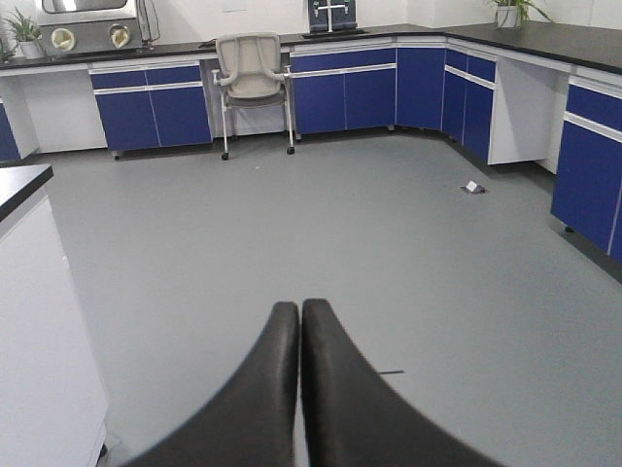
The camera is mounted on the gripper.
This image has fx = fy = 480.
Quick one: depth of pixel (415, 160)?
3.26m
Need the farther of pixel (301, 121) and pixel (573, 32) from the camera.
pixel (301, 121)
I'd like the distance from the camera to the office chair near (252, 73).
3.37m
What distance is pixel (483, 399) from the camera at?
1.36m
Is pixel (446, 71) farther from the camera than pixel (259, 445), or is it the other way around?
pixel (446, 71)
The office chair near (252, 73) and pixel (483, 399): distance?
2.64m
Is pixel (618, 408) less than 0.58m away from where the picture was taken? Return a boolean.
false
